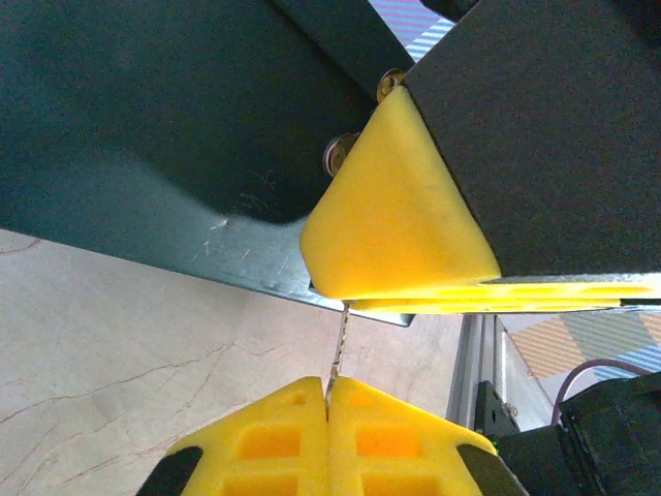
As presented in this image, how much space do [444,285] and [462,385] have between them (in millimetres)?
357

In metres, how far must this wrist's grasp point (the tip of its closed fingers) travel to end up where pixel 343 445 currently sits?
0.029

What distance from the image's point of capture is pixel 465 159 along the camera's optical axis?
62 mm

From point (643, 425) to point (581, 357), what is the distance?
0.375 m

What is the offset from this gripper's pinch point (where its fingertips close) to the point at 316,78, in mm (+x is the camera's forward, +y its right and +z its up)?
(0, -3, 75)

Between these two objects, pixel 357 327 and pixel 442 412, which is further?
pixel 442 412

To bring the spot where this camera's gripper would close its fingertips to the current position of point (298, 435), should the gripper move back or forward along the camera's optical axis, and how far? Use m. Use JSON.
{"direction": "back", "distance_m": 0.023}

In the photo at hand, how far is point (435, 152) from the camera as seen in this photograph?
0.065 m

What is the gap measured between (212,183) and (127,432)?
3.88 inches

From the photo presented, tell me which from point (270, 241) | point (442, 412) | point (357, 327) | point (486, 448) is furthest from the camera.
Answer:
point (442, 412)

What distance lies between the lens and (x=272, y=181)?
10.0cm

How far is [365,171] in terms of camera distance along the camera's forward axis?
2.86 inches

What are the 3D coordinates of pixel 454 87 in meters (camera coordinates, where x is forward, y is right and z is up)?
(0.063, 0.020, 0.025)

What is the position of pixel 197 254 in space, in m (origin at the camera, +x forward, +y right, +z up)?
(0.096, -0.030, -0.001)

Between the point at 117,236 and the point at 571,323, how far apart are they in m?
0.649

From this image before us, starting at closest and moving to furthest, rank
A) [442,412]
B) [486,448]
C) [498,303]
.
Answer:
1. [486,448]
2. [498,303]
3. [442,412]

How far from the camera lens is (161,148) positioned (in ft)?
0.269

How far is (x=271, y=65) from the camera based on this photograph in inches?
3.37

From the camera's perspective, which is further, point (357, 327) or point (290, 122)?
point (357, 327)

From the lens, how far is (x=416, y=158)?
0.215 ft

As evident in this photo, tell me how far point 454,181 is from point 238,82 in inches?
1.94

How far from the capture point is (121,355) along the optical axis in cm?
14.7

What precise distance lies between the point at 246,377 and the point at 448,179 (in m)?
0.153

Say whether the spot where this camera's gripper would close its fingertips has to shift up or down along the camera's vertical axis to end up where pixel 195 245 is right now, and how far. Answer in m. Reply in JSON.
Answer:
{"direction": "up", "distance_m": 0.036}

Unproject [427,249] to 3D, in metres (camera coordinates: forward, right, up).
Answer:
(0.065, 0.016, 0.000)

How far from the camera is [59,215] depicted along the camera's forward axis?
0.248 feet

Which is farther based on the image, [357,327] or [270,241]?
[357,327]
